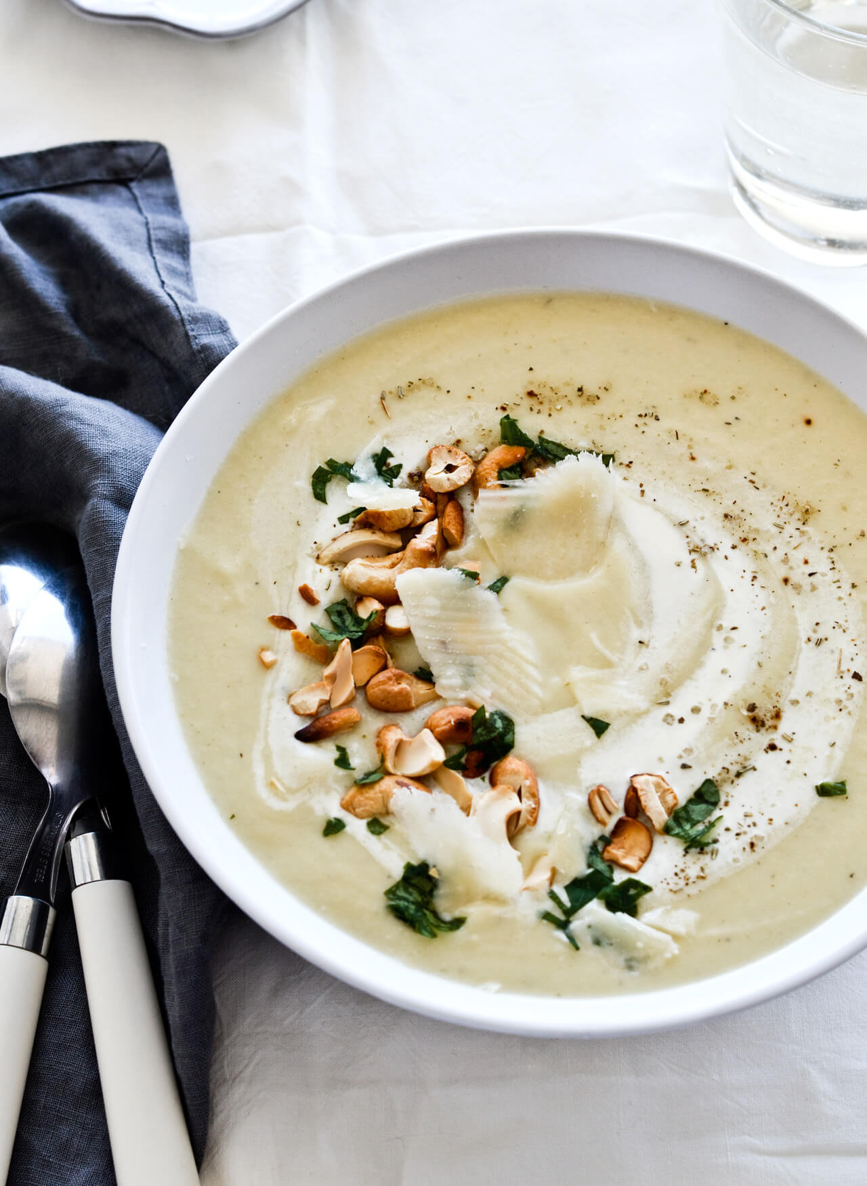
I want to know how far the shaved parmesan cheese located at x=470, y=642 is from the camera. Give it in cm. 39.8 cm.
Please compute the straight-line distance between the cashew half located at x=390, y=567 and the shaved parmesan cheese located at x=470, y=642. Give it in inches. 1.1 in.
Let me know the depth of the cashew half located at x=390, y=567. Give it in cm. 40.6 cm.
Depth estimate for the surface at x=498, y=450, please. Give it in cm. 42.1 cm.
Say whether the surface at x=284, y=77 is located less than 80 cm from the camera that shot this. Yep.
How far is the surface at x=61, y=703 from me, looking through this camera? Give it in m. 0.426 m.
